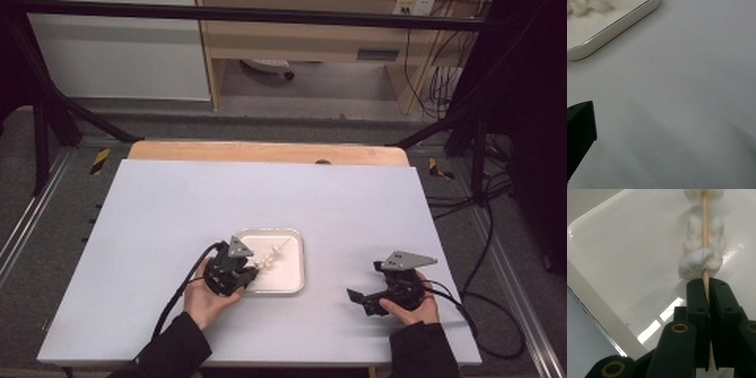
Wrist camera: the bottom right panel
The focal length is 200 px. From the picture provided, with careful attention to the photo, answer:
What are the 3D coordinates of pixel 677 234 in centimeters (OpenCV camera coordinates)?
(1.1, -3.2, 13.4)

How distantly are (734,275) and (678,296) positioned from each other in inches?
1.46

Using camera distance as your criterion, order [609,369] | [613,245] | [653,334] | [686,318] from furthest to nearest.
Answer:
[613,245] > [653,334] > [686,318] > [609,369]

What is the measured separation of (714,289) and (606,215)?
0.307 feet

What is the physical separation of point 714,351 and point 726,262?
0.207ft

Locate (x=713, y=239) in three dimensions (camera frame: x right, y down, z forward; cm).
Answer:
(2.6, -2.2, 10.0)

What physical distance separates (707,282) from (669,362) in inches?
1.99

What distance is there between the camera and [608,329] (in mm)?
105

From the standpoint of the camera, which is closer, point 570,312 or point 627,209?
point 570,312

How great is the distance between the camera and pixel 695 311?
2.99 inches

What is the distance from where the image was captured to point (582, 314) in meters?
0.119

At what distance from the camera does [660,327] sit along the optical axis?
0.365 ft

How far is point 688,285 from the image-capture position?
96mm

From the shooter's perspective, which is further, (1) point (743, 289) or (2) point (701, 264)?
(1) point (743, 289)

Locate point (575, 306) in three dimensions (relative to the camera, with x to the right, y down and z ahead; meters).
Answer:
(-0.048, 0.013, 0.121)

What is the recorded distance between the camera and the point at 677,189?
14.9 centimetres

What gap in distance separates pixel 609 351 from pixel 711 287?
0.062m

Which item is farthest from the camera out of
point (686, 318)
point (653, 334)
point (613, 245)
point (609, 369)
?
point (613, 245)

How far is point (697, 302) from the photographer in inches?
3.22

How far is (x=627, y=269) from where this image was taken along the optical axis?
126mm

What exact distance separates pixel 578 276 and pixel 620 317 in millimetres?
35

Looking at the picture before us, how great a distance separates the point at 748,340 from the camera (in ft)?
0.194

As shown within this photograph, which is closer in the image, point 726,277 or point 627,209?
point 726,277
